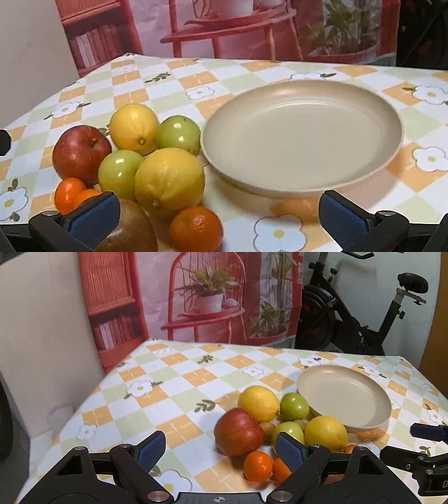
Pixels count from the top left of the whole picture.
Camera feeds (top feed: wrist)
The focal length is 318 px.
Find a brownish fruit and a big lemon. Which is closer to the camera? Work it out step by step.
Brownish fruit: pixel (130, 241), depth: about 17.6 cm
Big lemon: pixel (169, 182), depth: about 22.0 cm
Depths: 17.6 < 22.0
Closer: brownish fruit
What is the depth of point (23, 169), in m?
0.356
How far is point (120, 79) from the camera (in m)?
0.580
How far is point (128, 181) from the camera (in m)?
0.257
